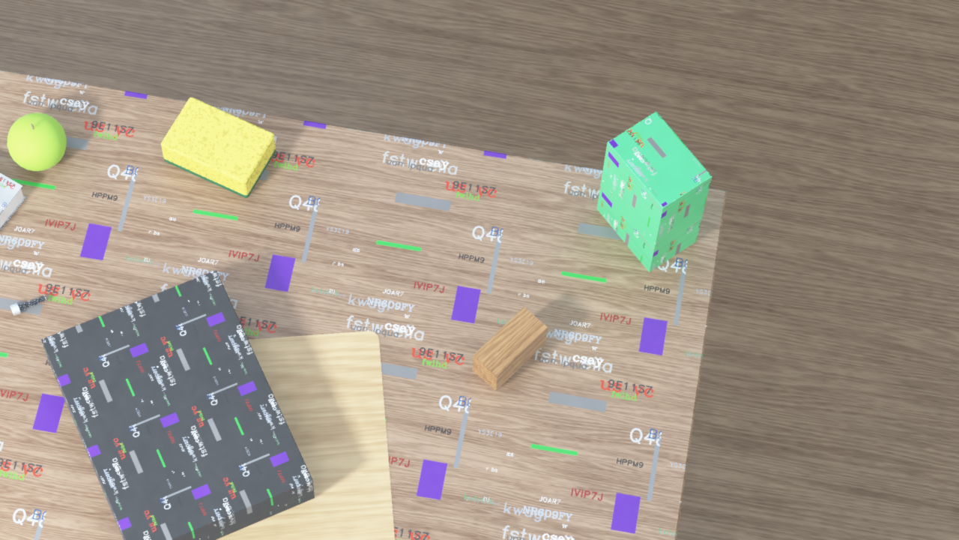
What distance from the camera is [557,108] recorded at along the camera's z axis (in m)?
3.620

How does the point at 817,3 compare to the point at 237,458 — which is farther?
the point at 817,3

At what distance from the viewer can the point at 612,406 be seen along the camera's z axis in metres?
2.556

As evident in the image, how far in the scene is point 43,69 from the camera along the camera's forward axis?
3.624 meters

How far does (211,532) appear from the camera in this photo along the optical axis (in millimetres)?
2455

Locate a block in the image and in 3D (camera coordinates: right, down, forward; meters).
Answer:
[509, 349], at (0.032, 0.084, 2.538)

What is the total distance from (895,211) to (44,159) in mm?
1444

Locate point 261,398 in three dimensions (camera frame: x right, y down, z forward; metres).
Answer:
(-0.227, 0.134, 2.490)

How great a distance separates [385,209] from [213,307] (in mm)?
239

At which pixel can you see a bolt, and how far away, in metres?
[19,307], 2.576 metres

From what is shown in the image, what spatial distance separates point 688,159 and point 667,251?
137 mm

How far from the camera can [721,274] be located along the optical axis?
350.6cm

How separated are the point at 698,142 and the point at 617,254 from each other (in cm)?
99.7

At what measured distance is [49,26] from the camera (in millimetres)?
3657

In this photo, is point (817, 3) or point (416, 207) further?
point (817, 3)

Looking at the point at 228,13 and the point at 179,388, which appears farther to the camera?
the point at 228,13

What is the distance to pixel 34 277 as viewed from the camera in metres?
2.604

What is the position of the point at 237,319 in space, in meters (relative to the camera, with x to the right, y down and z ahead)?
(-0.256, 0.052, 2.529)

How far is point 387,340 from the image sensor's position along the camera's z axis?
8.473ft
